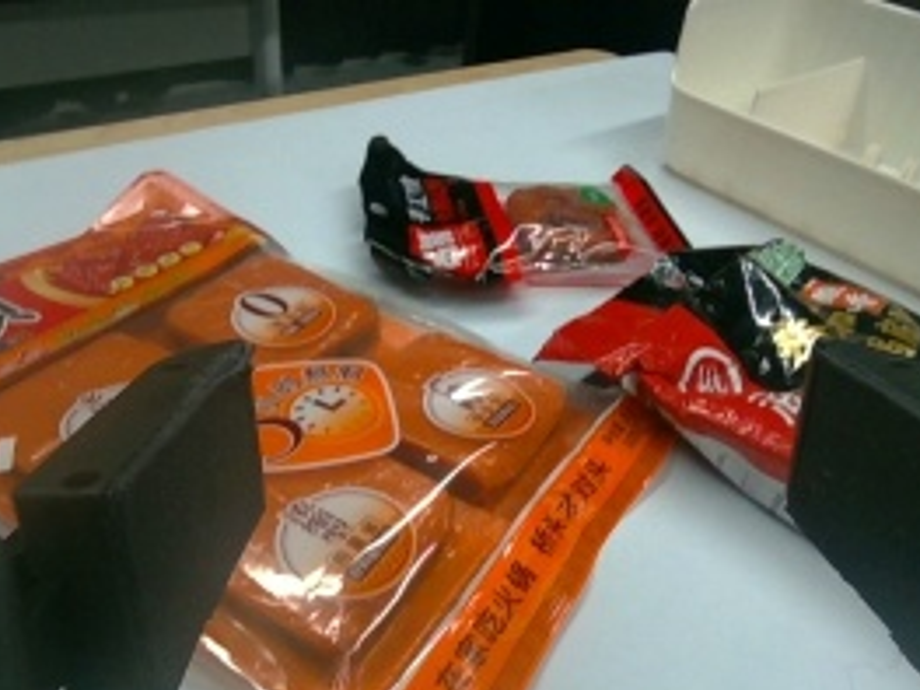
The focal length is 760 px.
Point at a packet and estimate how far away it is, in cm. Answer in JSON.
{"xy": [460, 232], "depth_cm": 34.5}
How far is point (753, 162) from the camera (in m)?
0.408
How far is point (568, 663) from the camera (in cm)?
20.1
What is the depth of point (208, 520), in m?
0.086
